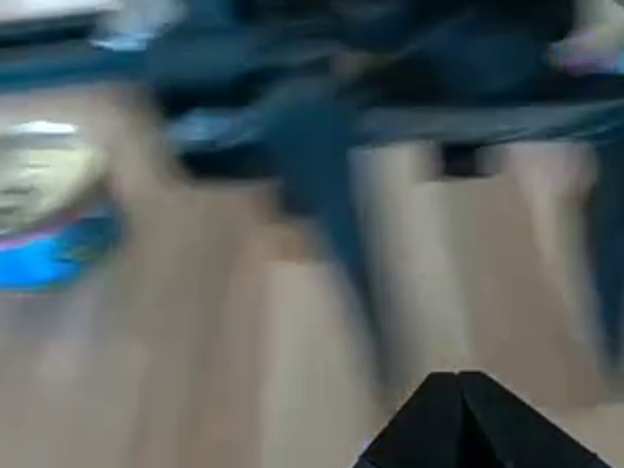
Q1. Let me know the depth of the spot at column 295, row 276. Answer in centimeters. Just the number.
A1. 33

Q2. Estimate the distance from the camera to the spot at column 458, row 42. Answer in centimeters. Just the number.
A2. 18

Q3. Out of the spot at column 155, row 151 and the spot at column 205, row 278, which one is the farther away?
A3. spot at column 155, row 151

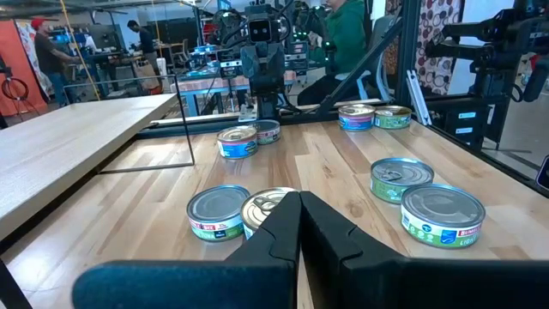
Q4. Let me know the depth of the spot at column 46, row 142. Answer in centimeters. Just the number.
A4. 31

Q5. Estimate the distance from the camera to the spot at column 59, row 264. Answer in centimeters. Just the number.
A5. 34

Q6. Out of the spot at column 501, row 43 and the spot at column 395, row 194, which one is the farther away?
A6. spot at column 501, row 43

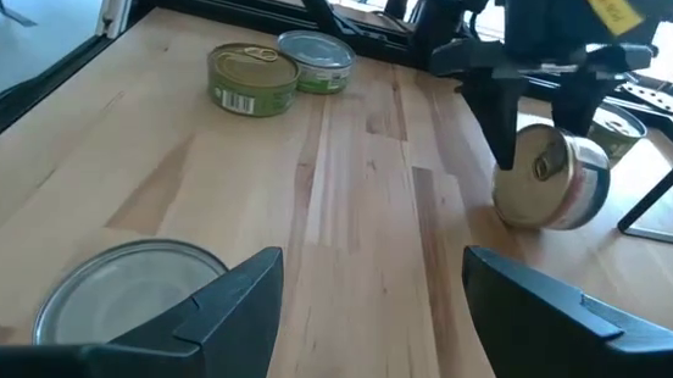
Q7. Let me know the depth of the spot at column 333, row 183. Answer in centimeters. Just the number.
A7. 33

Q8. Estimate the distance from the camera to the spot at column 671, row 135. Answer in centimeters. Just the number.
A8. 56

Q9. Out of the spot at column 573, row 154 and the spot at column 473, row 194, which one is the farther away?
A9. spot at column 473, row 194

